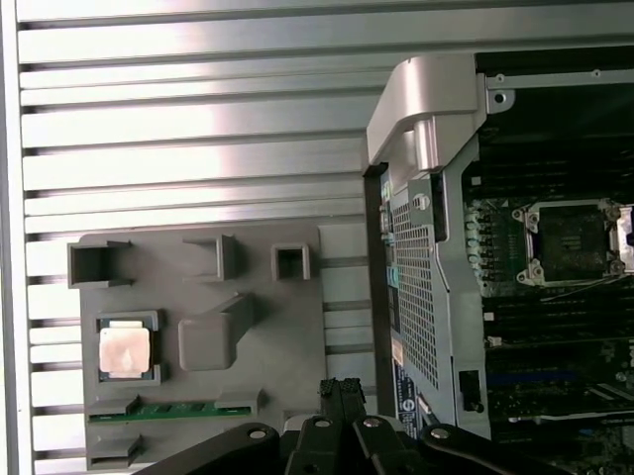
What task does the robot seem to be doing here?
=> It seems to be assembling a computer by fitting parts from a grey holder.
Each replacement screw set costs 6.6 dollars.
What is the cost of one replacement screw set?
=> 6.6 dollars
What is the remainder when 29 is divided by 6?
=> 5
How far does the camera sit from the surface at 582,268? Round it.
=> About 34 cm.
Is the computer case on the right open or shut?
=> Open
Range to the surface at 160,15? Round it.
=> About 37 cm.
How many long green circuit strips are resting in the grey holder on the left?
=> One
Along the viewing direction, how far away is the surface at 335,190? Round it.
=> About 36 cm.
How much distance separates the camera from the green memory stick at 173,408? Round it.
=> About 34 cm.
